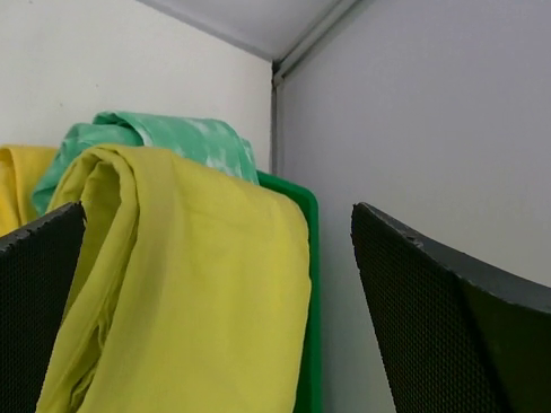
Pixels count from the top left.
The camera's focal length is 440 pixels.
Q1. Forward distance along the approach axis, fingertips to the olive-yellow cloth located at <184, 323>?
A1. 0.6in

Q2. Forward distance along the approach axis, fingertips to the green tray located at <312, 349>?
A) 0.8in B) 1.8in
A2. B) 1.8in

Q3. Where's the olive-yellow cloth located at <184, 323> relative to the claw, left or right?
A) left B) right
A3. A) left

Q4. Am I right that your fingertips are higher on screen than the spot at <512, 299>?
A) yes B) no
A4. A) yes

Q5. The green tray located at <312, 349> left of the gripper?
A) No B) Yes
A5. A) No

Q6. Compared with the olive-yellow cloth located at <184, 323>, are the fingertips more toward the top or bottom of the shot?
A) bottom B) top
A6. B) top

